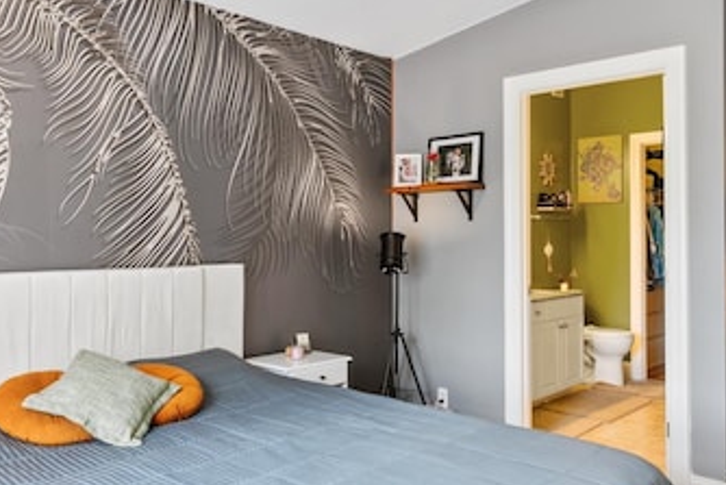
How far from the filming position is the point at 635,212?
19.4 feet

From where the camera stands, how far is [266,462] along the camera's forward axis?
190cm

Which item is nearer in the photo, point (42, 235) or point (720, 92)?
point (42, 235)

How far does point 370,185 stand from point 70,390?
102 inches

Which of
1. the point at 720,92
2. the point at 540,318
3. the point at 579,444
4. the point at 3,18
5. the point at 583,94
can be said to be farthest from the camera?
the point at 583,94

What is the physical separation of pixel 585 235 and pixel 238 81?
12.4 ft

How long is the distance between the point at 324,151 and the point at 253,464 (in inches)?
97.7

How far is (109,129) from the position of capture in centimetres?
302

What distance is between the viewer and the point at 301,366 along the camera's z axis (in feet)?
11.4

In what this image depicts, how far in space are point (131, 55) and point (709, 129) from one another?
2.75 meters

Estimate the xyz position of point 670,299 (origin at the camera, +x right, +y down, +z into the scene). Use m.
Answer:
(1.51, 0.28, 3.44)

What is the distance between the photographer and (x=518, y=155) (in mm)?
4003

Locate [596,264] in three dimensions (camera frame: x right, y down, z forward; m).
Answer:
(2.04, 0.20, 6.12)

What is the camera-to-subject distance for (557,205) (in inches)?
224

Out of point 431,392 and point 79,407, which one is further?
point 431,392

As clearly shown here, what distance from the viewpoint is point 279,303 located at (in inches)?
150

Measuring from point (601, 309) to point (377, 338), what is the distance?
259 cm

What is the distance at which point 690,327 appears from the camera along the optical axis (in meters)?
3.37

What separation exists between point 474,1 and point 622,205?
2.83 m

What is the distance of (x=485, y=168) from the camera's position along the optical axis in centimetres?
413

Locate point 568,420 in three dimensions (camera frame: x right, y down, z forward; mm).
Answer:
(1384, 1215, 4682)

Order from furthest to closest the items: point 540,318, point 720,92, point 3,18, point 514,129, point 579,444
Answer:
point 540,318 → point 514,129 → point 720,92 → point 3,18 → point 579,444

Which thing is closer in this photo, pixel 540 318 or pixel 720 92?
pixel 720 92
